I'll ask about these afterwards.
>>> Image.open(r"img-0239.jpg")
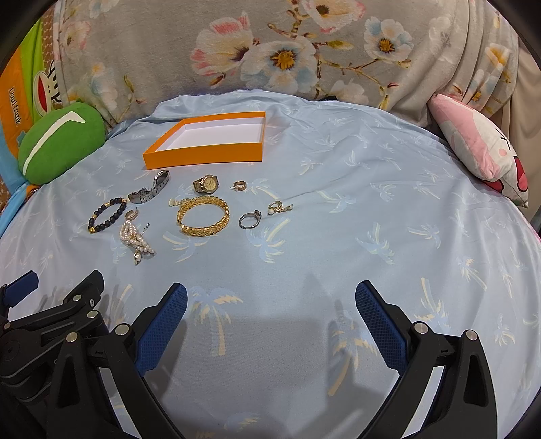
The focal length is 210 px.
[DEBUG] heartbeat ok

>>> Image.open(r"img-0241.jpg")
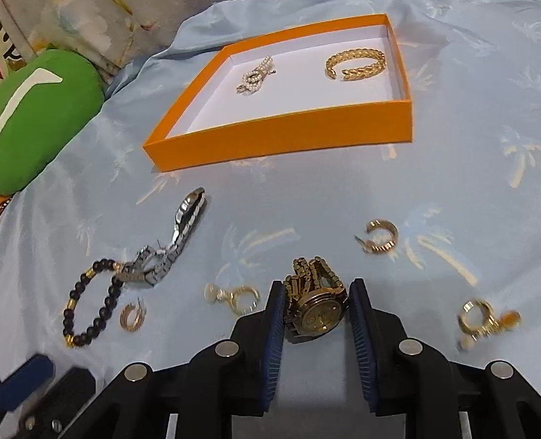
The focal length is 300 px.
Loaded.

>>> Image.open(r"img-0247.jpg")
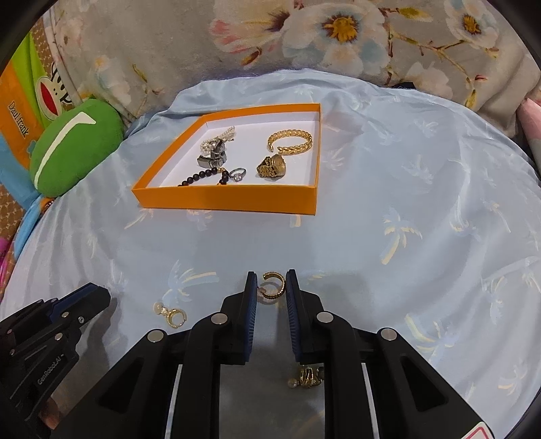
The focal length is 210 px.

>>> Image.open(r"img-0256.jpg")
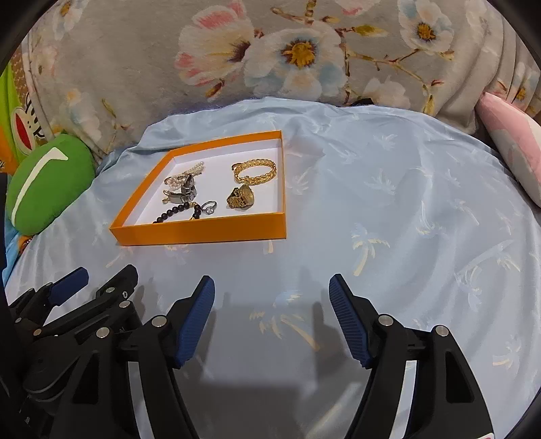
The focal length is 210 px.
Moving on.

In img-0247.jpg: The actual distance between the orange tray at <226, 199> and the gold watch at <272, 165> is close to 6.2 centimetres.
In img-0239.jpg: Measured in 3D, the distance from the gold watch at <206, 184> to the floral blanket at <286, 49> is 46.9 centimetres.
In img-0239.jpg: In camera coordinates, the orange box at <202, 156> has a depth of 30.5 centimetres.
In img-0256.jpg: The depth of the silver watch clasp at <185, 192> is 26.5 centimetres.
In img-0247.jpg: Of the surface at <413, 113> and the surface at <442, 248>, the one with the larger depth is the surface at <413, 113>.
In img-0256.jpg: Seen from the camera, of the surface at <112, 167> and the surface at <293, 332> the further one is the surface at <112, 167>.
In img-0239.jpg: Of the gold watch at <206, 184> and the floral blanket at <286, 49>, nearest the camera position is the gold watch.
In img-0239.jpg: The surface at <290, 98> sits 48.1 centimetres from the camera.
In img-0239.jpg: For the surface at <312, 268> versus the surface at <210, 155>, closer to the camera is the surface at <312, 268>.
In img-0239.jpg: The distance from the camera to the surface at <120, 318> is 12.6 centimetres.
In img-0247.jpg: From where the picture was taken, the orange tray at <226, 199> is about 18.5 centimetres away.
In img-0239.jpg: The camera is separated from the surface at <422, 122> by 50.7 centimetres.
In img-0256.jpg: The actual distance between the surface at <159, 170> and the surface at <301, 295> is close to 30.0 centimetres.
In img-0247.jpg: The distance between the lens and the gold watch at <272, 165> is 21.0 centimetres.
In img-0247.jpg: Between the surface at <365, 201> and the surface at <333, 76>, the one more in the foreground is the surface at <365, 201>.
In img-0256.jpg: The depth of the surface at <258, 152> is 33.1 centimetres.
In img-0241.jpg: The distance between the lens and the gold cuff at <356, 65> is 25.8 centimetres.
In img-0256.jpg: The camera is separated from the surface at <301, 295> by 15.0 centimetres.
